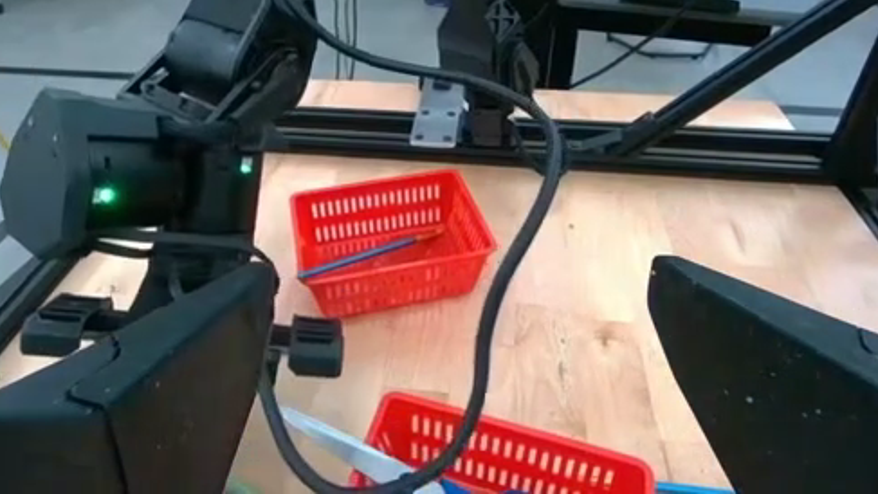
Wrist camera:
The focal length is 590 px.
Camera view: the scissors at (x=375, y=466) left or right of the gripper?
left
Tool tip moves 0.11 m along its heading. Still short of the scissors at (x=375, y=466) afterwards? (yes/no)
yes
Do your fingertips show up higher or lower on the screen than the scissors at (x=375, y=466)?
higher
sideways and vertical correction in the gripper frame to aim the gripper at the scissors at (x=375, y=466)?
left: 0.026 m; down: 0.206 m
